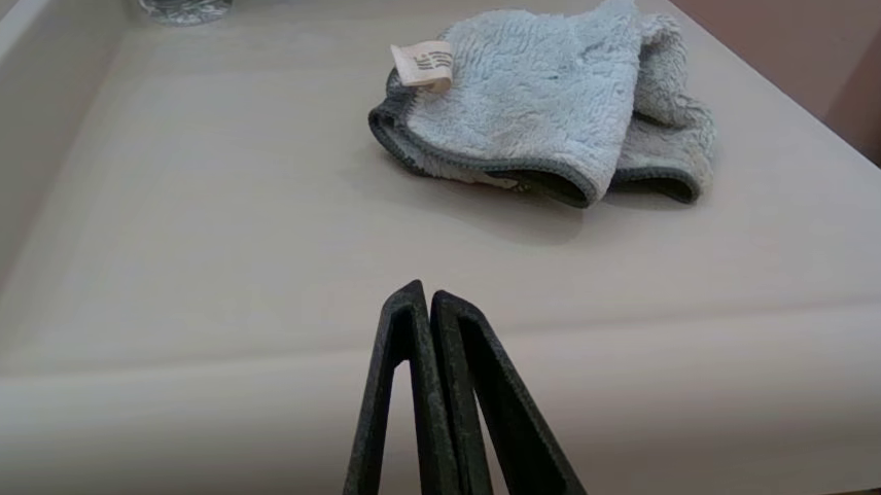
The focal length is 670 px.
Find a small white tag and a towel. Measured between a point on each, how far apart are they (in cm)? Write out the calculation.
Small white tag: pixel (422, 61), depth ≈ 26.4 cm
Towel: pixel (564, 117), depth ≈ 25.9 cm
Offset in the image plane ≈ 6.0 cm
Depth offset = 26.4 − 25.9 = 0.5 cm
Total distance = √(offset in the image plane² + depth offset²) = √(6.0² + 0.5²) = 6.0 cm
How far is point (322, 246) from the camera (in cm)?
26.2
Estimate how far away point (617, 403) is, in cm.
21.0
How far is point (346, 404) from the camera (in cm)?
20.3
